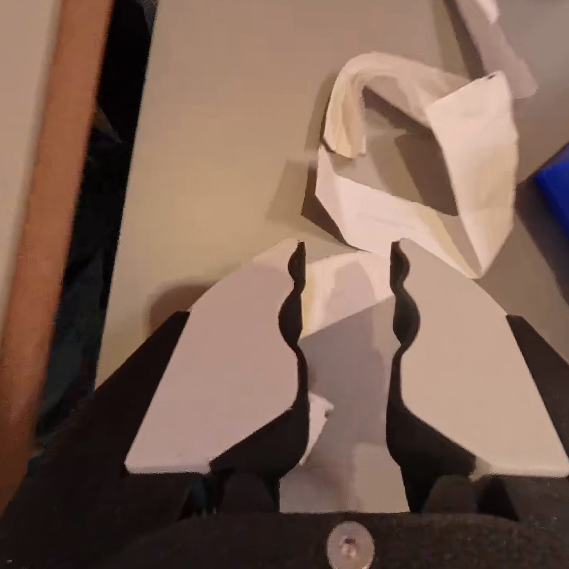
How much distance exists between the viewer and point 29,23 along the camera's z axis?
0.099 m

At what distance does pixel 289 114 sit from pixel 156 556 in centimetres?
16.8

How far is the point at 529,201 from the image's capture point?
0.669ft

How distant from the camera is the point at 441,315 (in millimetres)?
89

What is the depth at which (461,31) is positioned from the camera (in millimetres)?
193

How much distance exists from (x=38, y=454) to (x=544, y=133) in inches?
11.80

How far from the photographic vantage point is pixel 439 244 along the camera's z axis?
7.46 inches

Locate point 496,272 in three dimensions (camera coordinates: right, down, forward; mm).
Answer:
(117, -7, 200)

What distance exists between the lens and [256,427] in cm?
7.0

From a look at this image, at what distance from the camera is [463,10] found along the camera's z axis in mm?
187

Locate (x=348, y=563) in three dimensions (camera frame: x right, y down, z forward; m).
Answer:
(0.009, 0.038, 0.054)

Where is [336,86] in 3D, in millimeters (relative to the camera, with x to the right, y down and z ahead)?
(25, -87, 171)

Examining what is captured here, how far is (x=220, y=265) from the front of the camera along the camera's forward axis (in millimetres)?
175

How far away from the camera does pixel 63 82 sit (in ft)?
0.354
